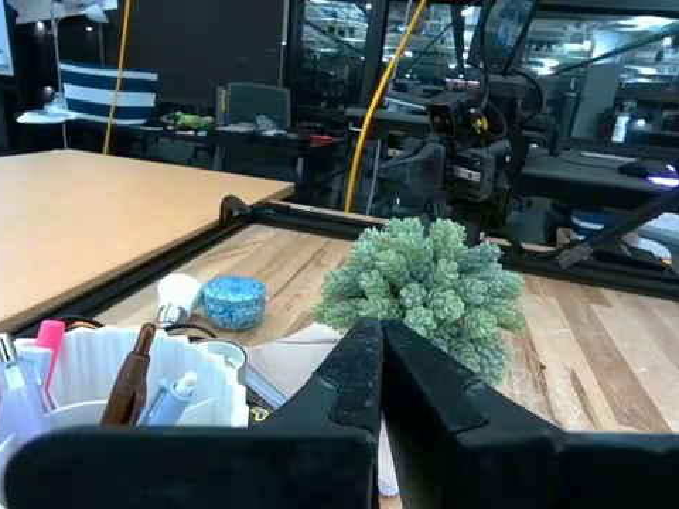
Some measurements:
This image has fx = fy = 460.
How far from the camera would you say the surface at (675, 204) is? The depth is 72.1 centimetres.
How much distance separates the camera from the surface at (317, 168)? Approximately 257.2 centimetres.
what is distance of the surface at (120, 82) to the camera That's 220.0 centimetres.
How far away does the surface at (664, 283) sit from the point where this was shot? 66.8 centimetres, roughly.
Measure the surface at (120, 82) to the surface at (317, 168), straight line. The distance is about 107.8 centimetres.
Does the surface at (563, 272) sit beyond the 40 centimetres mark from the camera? Yes.
